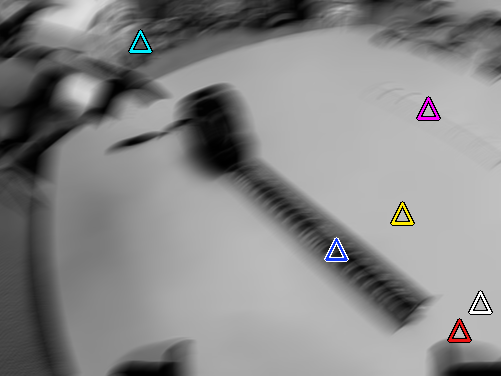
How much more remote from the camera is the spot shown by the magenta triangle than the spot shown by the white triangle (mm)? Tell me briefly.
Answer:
Roughly 218 millimeters.
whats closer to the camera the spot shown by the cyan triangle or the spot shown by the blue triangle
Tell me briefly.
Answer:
Closer: the spot shown by the blue triangle
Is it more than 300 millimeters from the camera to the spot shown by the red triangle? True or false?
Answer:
False.
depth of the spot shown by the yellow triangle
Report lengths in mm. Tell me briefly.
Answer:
225 millimeters or so.
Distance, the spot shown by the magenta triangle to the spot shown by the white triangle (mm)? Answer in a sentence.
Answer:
They're about 342 millimeters apart.
